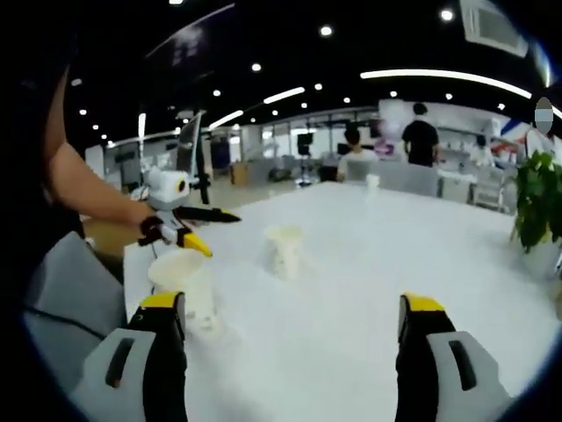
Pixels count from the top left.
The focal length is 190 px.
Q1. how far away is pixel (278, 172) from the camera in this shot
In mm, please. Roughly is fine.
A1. approximately 5795 mm

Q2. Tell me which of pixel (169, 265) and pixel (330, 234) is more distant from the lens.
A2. pixel (330, 234)

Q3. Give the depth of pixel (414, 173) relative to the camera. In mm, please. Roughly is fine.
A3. approximately 870 mm

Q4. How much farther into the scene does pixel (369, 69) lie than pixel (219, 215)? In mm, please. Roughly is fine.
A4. approximately 2284 mm

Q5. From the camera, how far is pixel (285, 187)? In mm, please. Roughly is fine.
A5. approximately 5110 mm

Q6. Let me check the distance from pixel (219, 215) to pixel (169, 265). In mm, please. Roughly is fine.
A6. approximately 198 mm

